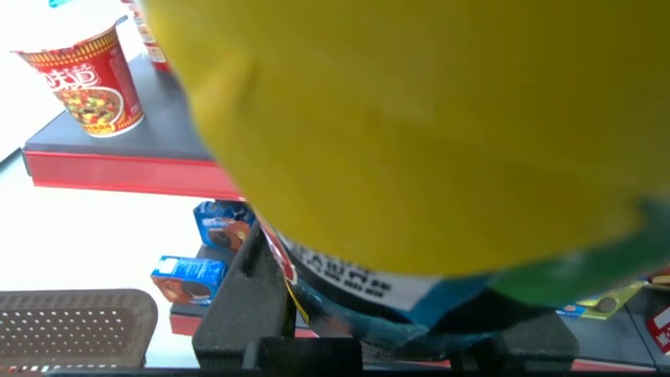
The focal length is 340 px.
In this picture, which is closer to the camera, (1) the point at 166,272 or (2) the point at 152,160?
(2) the point at 152,160

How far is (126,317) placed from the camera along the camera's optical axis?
289 millimetres

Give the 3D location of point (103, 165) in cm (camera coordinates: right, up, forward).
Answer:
(-24.2, 2.6, 35.5)

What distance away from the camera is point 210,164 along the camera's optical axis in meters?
0.343

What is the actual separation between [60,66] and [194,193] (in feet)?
0.521

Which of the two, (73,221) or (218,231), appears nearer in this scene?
(218,231)

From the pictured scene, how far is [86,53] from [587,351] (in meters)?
0.825

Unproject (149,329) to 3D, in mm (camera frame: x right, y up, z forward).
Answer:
(-150, -110, 274)

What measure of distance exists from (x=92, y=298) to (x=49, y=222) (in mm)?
1494

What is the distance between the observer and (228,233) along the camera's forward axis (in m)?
0.688

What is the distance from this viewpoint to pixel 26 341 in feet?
1.013

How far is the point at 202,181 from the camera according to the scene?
1.149 feet

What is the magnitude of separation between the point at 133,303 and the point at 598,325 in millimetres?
740

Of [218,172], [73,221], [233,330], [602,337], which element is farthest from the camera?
[73,221]

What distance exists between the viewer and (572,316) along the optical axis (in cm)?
63.6

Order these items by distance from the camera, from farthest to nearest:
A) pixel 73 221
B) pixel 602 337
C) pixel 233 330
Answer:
pixel 73 221 → pixel 602 337 → pixel 233 330

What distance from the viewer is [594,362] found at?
58.9 cm

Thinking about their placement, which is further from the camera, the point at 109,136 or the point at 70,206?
the point at 70,206

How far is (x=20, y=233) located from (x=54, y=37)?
60.17 inches

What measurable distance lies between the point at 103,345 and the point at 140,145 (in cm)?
19.3

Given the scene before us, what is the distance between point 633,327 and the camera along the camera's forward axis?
62.2cm

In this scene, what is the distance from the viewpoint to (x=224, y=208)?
682 mm

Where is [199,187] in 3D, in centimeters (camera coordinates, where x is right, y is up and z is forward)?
(-14.1, 0.3, 35.4)
